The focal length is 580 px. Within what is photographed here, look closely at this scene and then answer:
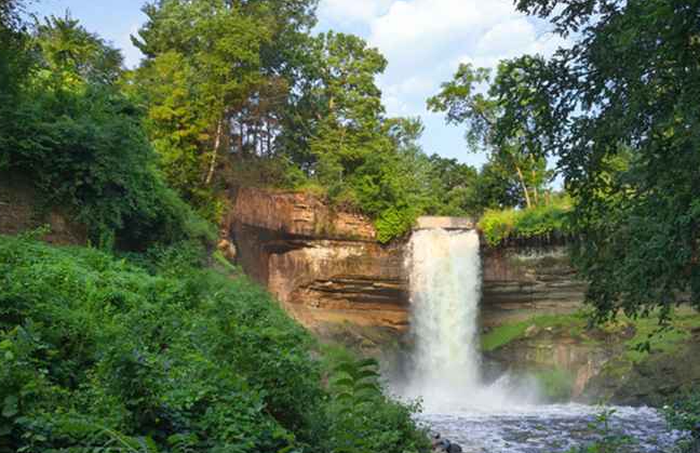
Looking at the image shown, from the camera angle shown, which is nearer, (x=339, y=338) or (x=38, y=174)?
(x=38, y=174)

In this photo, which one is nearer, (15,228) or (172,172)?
(15,228)

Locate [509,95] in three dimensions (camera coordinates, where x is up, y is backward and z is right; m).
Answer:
(2.02, -9.00, 2.46)

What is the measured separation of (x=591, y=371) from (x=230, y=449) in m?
23.5

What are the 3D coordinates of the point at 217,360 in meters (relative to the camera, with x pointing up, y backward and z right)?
(-1.61, -7.04, -1.59)

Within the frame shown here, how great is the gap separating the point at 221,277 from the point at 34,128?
6.40m

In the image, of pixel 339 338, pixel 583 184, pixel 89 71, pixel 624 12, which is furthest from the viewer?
pixel 339 338

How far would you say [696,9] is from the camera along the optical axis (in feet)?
20.4

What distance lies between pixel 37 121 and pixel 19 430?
9022 millimetres

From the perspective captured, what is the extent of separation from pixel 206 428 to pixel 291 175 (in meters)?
22.3

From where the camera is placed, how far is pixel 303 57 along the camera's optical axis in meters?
28.8

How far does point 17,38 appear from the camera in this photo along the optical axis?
39.7 feet

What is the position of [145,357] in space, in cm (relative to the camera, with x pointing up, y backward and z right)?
(-112, -501, -175)

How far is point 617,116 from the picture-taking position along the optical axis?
26.3 feet

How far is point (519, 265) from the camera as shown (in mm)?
28266

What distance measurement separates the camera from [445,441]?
44.7ft

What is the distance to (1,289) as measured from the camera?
6.27m

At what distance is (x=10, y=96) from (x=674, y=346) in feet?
74.0

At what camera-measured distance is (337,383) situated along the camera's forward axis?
26.4ft

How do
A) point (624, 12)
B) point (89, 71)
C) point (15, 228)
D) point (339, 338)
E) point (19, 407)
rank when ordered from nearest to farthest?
point (19, 407)
point (624, 12)
point (15, 228)
point (89, 71)
point (339, 338)

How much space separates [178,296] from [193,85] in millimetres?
14298

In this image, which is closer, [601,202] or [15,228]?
[601,202]

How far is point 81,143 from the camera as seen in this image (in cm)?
1217
